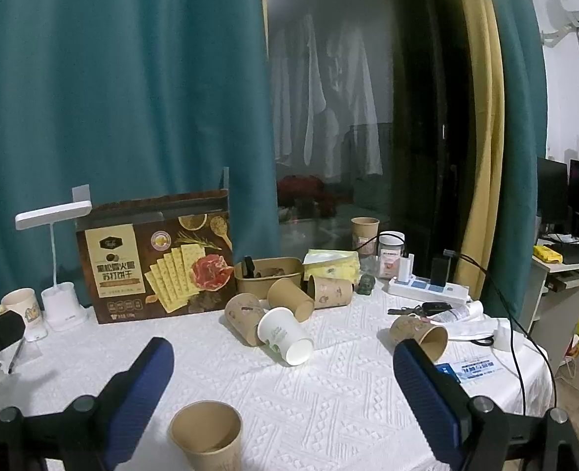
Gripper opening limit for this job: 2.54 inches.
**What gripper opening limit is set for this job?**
The gripper opening limit is 2.54 inches.

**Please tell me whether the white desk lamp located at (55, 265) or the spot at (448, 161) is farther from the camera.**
the spot at (448, 161)

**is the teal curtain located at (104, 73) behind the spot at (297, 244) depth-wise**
no

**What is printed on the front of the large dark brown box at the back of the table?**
It shows pictures of crackers and a tan panel with Chinese writing.

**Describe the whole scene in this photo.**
A white table stands in front of a dark window with curtains, and several paper cups are lying or standing on it. A large brown snack box, a lamp and a few small items and cables sit toward the back and sides. Two dark gripper fingers reach in from the bottom of the view.

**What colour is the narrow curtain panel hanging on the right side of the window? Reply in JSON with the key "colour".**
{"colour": "yellow"}

